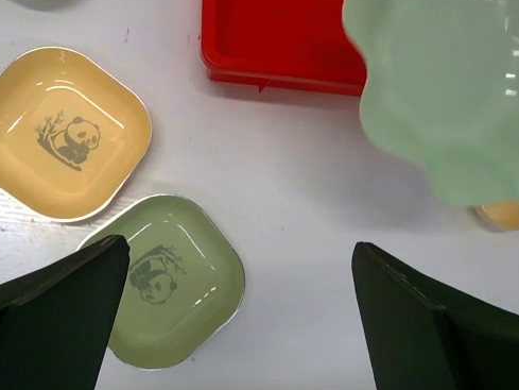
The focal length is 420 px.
Measured from the fingertips, the yellow plate near (57, 133) is 327 millimetres away.
Measured at the fingertips, my distance to the green plate near (185, 287) is 288 millimetres.
For the fingers to line up with the large pale-green scalloped plate near (472, 32), the hand should shift 175 millimetres to the right.
